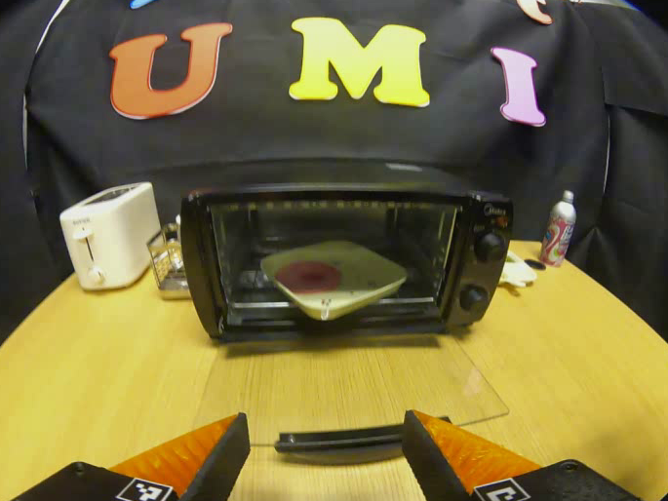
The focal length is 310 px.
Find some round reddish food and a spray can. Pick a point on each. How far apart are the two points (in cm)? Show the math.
Round reddish food: pixel (308, 277), depth ≈ 34.1 cm
Spray can: pixel (559, 231), depth ≈ 48.6 cm
Difference across the image ≈ 48.4 cm
Depth difference = 48.6 - 34.1 = 14.5 cm
Straight-line distance = √(difference across the image² + depth difference²) = √(48.4² + 14.5²) = 50.5 cm
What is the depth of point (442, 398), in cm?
26.8
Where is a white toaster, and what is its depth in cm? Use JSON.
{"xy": [108, 223], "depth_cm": 35.6}
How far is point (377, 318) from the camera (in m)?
0.330
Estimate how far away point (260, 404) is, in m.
0.259
